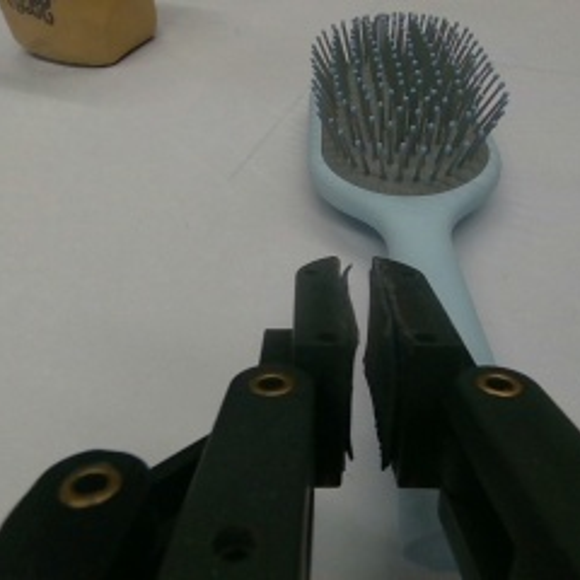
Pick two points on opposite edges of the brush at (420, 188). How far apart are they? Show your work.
Physical size: about 6.0 cm
Edges: (315, 185), (489, 190)
Size in the image = sqrt((489 - 315)^2 + (190 - 185)^2) = 174 px
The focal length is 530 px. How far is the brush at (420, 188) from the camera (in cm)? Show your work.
Depth = focal length * physical size / size in the image = 530 * 6.0 / 174 = 18.3 cm
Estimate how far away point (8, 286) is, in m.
0.18
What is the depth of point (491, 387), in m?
0.07
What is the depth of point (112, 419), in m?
0.15
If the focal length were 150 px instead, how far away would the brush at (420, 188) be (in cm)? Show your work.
Depth = focal length * physical size / size in the image = 150 * 6.0 / 174 = 5.2 cm
